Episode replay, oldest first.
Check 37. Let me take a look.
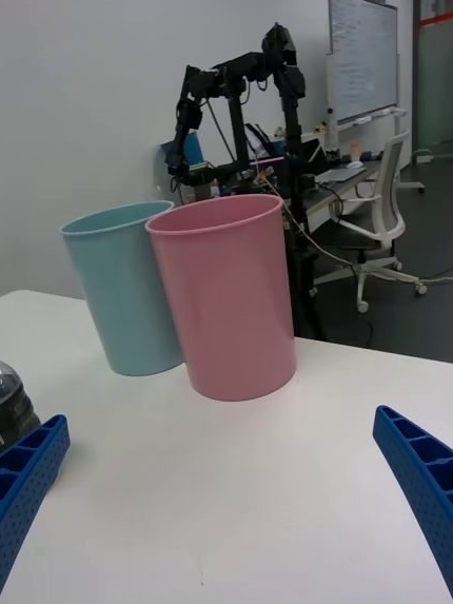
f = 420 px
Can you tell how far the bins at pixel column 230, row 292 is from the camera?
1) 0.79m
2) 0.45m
2) 0.45m
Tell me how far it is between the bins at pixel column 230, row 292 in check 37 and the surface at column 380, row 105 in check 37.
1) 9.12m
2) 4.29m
2) 4.29m
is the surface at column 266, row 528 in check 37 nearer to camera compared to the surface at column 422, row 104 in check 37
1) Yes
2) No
1) Yes
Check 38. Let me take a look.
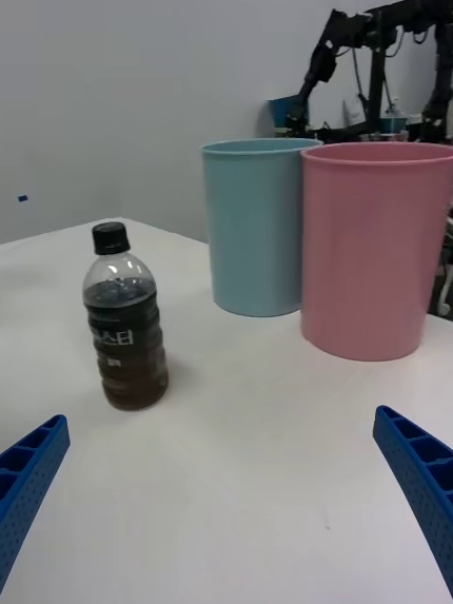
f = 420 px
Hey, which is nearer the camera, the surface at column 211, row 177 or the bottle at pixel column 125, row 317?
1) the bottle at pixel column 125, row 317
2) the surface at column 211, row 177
1) the bottle at pixel column 125, row 317
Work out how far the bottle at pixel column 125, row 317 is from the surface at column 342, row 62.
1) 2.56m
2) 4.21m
1) 2.56m
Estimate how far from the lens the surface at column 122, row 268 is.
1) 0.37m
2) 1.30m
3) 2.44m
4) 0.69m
1) 0.37m
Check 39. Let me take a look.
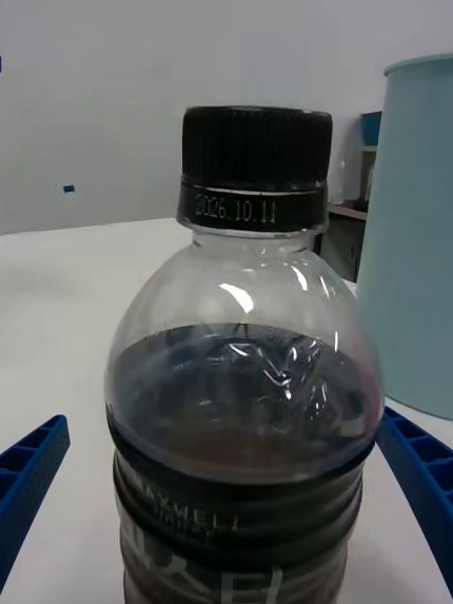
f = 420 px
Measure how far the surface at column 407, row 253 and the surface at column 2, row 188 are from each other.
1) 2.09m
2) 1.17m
2) 1.17m
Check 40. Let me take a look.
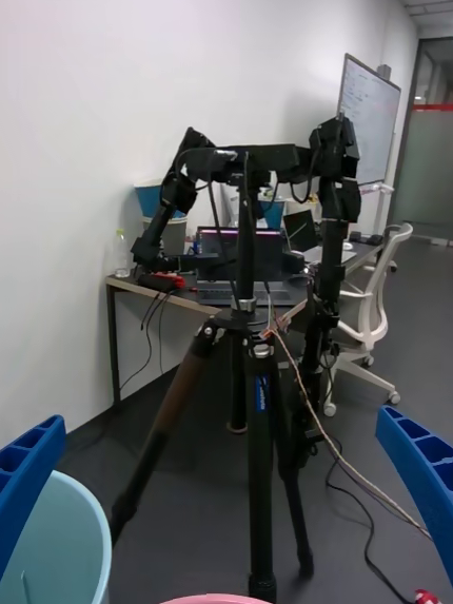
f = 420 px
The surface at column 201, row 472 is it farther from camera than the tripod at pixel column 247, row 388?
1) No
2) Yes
2) Yes
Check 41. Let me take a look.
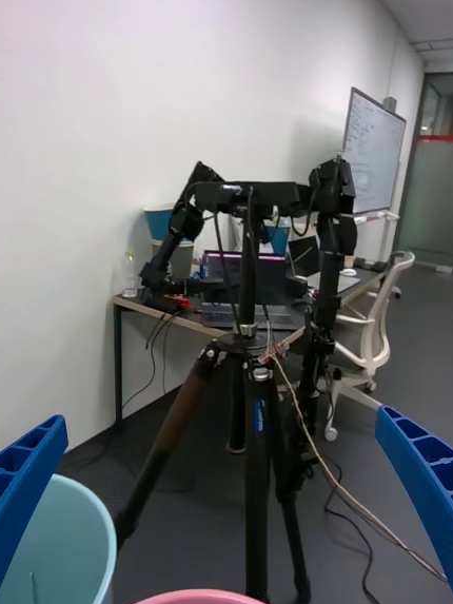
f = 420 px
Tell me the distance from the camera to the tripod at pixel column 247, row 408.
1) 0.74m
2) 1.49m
1) 0.74m
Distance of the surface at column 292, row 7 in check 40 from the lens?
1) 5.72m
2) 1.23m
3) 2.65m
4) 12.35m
3) 2.65m
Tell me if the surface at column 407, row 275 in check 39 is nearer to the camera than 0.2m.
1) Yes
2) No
2) No
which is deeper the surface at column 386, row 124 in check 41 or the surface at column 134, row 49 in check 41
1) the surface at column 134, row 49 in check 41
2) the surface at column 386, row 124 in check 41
2) the surface at column 386, row 124 in check 41
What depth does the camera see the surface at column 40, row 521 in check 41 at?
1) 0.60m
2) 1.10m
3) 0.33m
3) 0.33m
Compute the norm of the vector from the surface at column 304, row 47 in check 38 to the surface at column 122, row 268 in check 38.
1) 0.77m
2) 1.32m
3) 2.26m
3) 2.26m
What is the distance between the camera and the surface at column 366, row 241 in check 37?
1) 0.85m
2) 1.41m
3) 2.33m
3) 2.33m
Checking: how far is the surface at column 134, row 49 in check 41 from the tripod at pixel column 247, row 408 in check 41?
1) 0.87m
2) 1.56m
2) 1.56m
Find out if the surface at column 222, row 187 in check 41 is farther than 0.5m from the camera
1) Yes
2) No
1) Yes
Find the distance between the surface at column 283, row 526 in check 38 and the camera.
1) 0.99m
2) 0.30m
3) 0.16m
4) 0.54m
2) 0.30m
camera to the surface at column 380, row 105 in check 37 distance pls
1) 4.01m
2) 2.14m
1) 4.01m
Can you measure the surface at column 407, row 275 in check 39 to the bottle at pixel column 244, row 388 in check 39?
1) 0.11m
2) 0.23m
2) 0.23m
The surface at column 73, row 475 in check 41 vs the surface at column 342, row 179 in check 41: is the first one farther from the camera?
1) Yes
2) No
1) Yes
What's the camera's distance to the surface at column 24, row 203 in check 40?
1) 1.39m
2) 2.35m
1) 1.39m
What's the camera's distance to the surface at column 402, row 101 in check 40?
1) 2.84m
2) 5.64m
2) 5.64m
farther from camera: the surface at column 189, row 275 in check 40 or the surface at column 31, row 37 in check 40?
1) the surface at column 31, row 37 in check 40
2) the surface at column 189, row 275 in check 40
2) the surface at column 189, row 275 in check 40
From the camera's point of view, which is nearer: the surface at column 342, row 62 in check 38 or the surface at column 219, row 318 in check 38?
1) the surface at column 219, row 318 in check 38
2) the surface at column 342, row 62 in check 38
1) the surface at column 219, row 318 in check 38
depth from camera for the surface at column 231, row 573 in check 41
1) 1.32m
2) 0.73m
1) 1.32m
